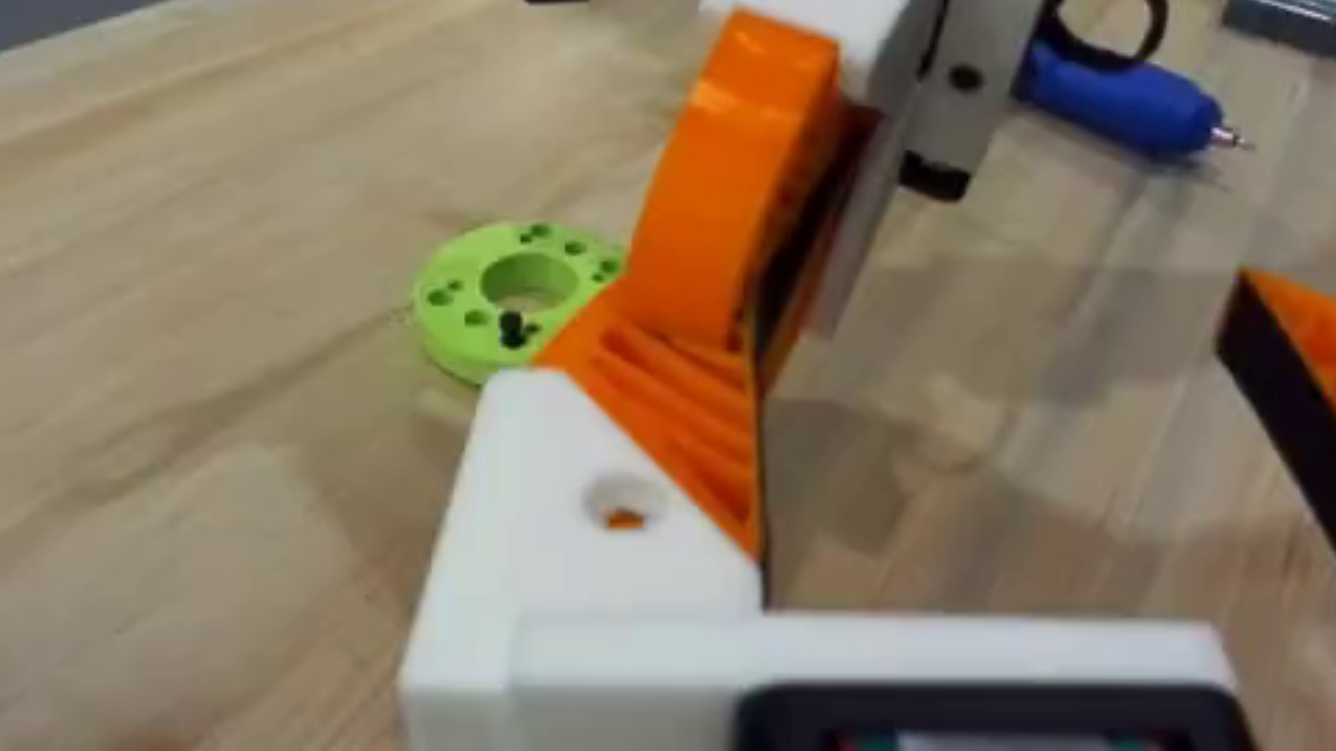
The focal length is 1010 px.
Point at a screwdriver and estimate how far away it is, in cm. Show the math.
Location: (1139, 107)
Endpoints: (1125, 143), (1154, 64)
Apparent size = √((1154 − 1125)² + (143 − 64)²) = 84 px
Actual size ≈ 4.7 cm
Distance from the camera = focal length × actual size / apparent size = 1010 × 4.7 / 84 = 56.5 cm
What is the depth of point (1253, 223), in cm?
54.1
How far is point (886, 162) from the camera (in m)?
0.226
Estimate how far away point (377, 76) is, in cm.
56.4
